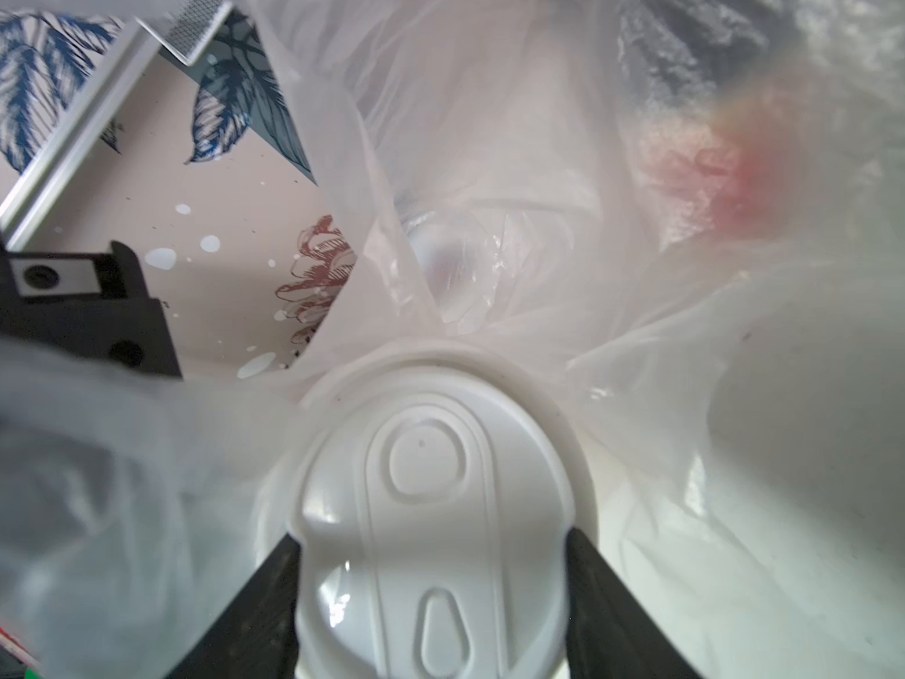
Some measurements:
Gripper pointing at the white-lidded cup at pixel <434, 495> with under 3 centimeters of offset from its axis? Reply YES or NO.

YES.

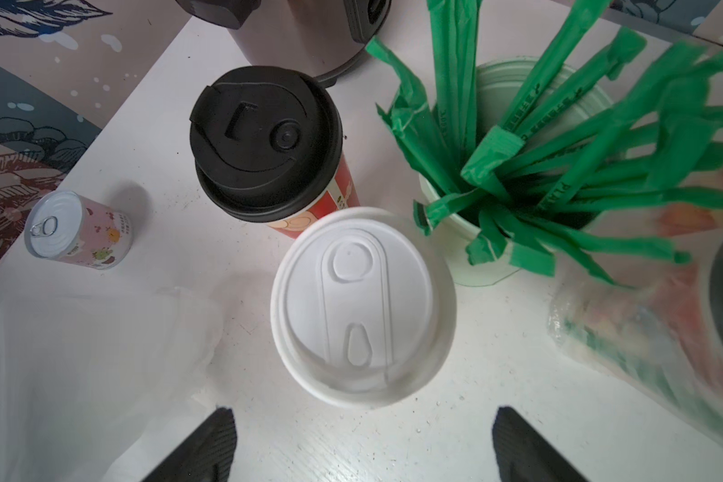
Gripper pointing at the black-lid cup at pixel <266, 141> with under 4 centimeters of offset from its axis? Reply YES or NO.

NO.

